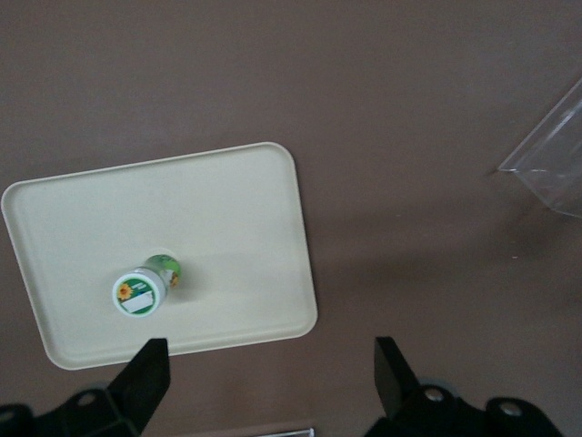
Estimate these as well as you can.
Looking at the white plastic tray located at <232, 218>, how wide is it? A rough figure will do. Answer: About 27 centimetres
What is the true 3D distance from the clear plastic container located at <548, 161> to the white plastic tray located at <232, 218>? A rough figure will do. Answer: About 43 centimetres
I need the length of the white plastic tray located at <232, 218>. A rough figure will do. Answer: About 38 centimetres
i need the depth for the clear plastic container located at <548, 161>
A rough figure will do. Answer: About 46 centimetres
